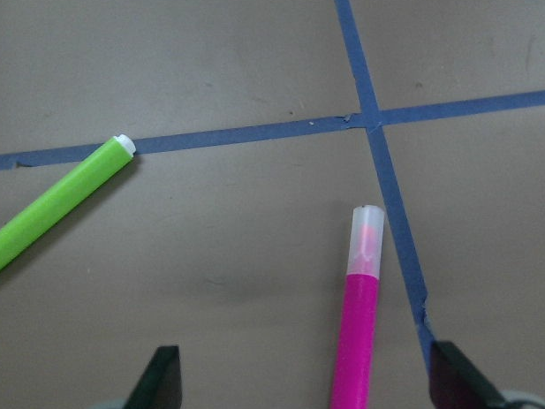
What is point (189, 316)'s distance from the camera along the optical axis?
19.9cm

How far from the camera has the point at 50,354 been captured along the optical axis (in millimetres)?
194

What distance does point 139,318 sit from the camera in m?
0.20

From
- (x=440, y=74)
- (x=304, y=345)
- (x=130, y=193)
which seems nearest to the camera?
(x=304, y=345)

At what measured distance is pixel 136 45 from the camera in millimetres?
262

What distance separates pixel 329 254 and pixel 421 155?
0.08 meters

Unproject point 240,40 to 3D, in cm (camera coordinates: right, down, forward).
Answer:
(-2.0, -10.4, 26.2)

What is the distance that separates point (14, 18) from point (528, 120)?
33.1 centimetres

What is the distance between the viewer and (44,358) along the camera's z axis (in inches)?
7.61

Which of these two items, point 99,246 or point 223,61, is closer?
point 99,246

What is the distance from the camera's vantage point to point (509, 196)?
0.22 meters

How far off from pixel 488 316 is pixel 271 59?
187 mm

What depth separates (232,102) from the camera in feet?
0.80

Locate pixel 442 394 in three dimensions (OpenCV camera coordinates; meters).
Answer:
(0.056, 0.062, 0.134)

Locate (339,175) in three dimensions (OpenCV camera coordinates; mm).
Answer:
(37, -16, 225)

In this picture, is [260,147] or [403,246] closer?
[403,246]

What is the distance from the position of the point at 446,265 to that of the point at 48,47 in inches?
10.72

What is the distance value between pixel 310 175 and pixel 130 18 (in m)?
0.16

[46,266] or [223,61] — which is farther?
[223,61]

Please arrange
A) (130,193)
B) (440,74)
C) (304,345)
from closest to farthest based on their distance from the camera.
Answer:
1. (304,345)
2. (130,193)
3. (440,74)

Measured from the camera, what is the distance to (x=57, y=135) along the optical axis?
0.24 m

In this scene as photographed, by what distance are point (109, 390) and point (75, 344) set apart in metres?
0.03

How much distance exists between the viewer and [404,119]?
23.7 centimetres
